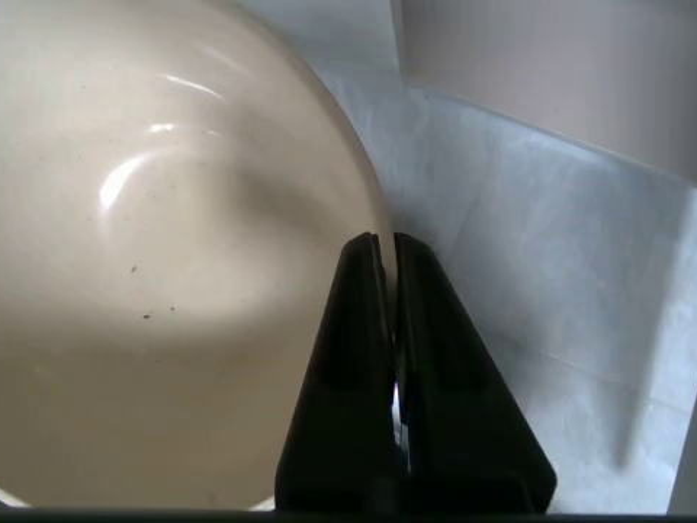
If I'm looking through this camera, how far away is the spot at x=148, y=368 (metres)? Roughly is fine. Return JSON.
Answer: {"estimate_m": 0.18}
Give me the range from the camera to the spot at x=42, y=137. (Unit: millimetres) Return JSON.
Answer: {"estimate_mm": 169}
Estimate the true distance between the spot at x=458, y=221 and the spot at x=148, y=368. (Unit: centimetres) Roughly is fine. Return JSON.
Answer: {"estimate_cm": 54}
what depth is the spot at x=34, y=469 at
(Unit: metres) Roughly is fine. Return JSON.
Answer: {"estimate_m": 0.15}
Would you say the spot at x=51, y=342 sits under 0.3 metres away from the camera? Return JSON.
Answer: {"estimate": true}
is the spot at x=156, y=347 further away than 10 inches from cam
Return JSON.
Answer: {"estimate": false}
